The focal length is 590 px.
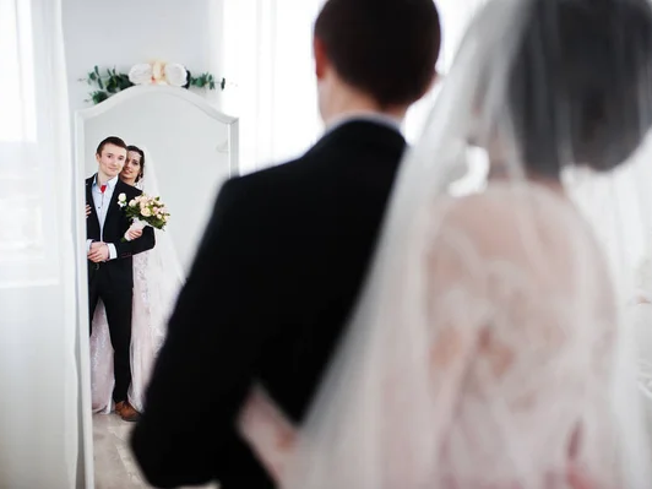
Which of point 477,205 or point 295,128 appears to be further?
point 295,128

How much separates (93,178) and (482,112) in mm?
1282

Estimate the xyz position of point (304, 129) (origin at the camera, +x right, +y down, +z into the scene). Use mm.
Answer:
(-63, -341, 1741)

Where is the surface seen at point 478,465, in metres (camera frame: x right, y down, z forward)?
(0.15, 0.22, 0.58)

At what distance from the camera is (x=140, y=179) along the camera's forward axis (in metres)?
1.66

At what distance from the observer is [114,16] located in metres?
1.69

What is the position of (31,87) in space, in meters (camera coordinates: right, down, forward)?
(-0.78, -0.42, 1.57)

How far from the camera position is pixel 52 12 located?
1.57 metres

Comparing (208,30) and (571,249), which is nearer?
(571,249)

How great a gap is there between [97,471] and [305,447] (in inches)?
54.4

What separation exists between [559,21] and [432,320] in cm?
33

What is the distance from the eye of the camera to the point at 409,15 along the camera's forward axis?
0.59 metres

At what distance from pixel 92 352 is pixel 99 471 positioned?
361 mm

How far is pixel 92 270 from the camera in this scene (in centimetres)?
165

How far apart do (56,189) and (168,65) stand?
0.46 metres

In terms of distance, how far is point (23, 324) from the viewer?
1.62m

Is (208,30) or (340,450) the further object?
(208,30)

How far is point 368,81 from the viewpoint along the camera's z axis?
0.61m

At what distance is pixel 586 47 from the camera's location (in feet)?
1.93

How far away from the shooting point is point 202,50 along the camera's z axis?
1770 mm

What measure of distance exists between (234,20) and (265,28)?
10 centimetres
